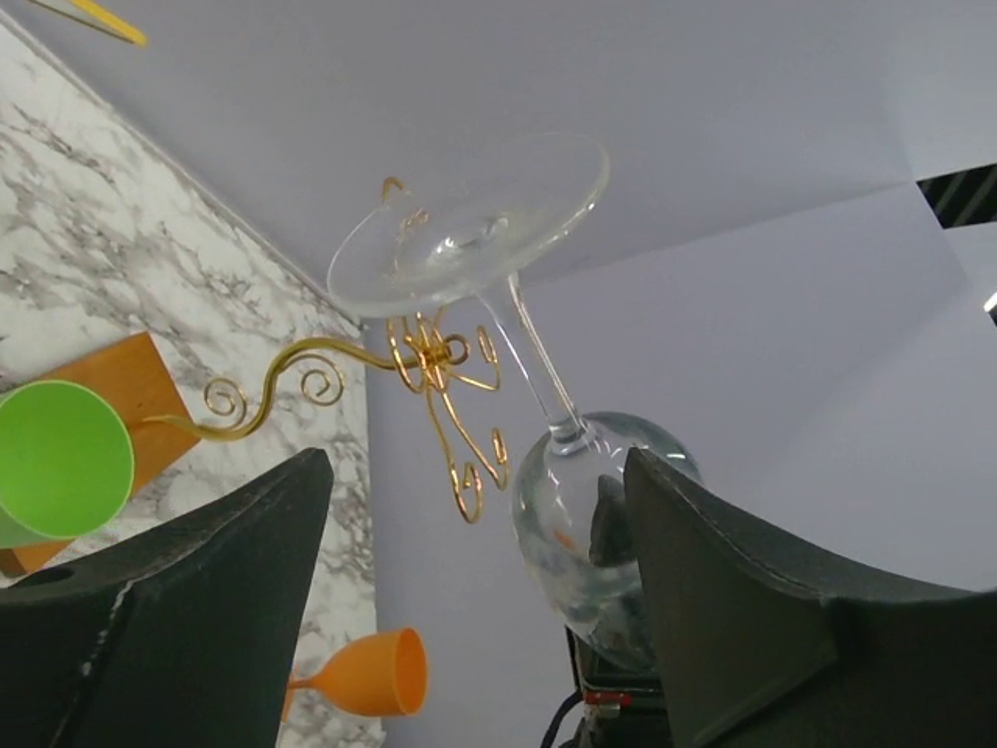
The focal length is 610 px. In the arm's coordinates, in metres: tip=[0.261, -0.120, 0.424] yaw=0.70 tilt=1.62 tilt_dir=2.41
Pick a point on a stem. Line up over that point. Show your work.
Stem: pixel (549, 396)
Spot straight below the gripper: left of the image
Error right in the image ≈ 0.007 m
Error up in the image ≈ 0.023 m
Image right, in the arm's axes = (cos(yaw), sin(yaw)) = (cos(0.70), sin(0.70)) = (0.765, 0.644)
Image up, in the arm's axes = (-sin(yaw), cos(yaw)) = (-0.644, 0.765)
Move = error right · image right + error up · image up = 0.007 · (0.765, 0.644) + 0.023 · (-0.644, 0.765) = (-0.009, 0.022) m
Goal = tip + move = (0.261, -0.120) + (-0.009, 0.022) = (0.252, -0.098) m
Length of the move = √((-0.009)² + 0.022²) = 0.024 m
Already lined up (within 0.02 m)? 0.024 ≥ 0.02, so no
